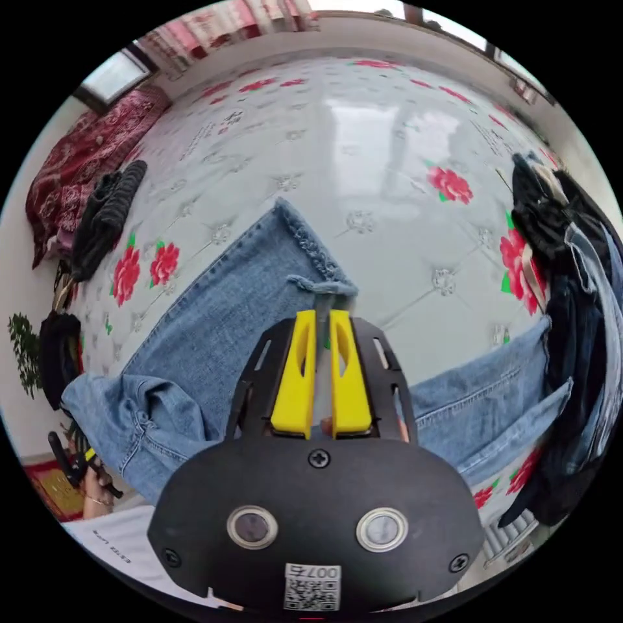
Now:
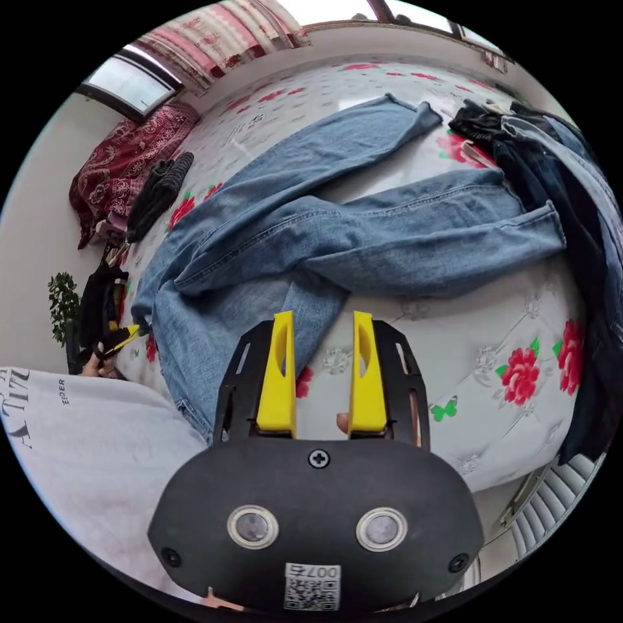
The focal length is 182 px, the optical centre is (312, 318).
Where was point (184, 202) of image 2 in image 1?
[128, 252]
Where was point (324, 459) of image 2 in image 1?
on the gripper
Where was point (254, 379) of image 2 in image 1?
on the gripper
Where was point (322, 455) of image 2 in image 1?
on the gripper
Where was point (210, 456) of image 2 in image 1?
on the gripper
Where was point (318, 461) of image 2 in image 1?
on the gripper
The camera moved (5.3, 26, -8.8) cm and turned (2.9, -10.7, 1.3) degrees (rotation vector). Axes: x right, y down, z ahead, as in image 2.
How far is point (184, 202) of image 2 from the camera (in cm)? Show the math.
Match in image 1: (128, 252)
Lens distortion: too large to triangulate
Estimated depth: about 44.6 cm
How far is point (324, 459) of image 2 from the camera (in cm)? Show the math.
Match in image 1: it moves with the camera, so can't triangulate
Estimated depth: about 4.5 cm
